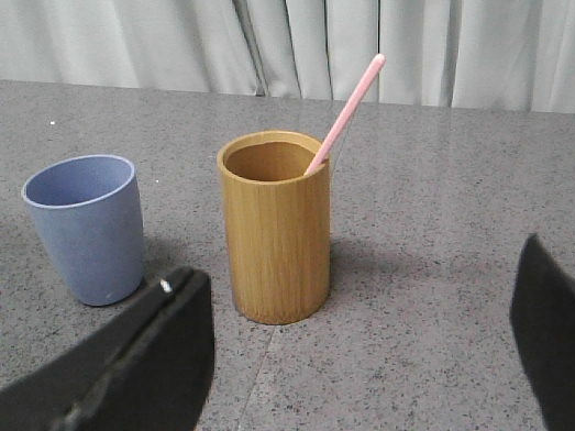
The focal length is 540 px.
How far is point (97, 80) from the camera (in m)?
0.882
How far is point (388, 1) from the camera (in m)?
0.741
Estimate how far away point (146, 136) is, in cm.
71.6
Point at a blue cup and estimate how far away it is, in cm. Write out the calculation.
Location: (91, 255)
Edge pixels: (69, 159), (124, 297)
Span in pixels = √((124 - 69)² + (297 - 159)²) = 149 px
Actual span ≈ 12.0 cm
Depth = focal length · actual span / span in pixels = 540 · 12.0 / 149 = 43.5 cm
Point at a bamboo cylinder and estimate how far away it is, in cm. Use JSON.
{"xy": [275, 206], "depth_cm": 36.9}
